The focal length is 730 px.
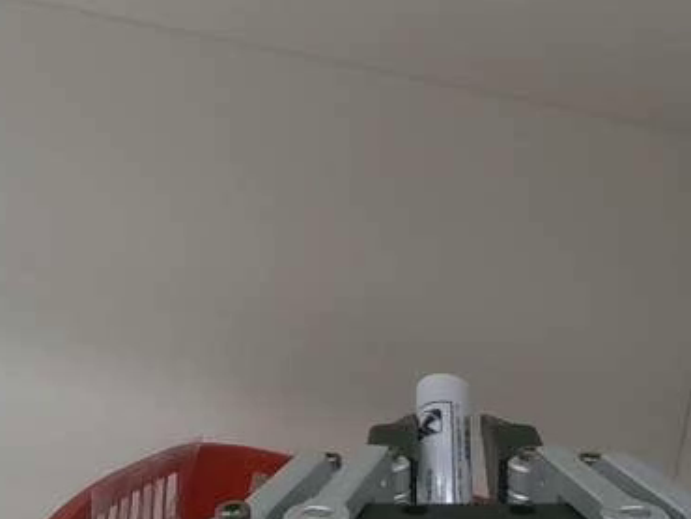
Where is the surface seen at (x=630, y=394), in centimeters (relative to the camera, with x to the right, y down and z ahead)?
(15.1, 7.2, 37.3)

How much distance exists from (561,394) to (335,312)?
0.13 meters

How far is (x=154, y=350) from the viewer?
0.41 metres

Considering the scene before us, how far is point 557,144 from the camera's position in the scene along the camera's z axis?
1.256 ft

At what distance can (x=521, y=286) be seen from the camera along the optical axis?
38.3 centimetres

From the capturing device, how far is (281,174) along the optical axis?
1.316 ft

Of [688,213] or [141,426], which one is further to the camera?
[141,426]

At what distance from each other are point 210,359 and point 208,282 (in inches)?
1.63

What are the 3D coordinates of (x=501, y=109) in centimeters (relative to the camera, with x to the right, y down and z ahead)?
(8.4, -8.1, 38.7)

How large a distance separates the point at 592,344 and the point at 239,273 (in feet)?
0.63

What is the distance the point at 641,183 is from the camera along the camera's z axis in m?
0.38

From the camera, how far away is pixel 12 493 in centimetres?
41.4

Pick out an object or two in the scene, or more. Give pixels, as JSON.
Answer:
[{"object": "small white tube", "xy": [445, 465]}]

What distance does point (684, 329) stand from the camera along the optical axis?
0.37 m

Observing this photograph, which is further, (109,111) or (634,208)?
(109,111)

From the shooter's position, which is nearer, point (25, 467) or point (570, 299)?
point (570, 299)

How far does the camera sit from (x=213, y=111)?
0.41 metres

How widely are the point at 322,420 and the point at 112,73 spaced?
0.22 metres
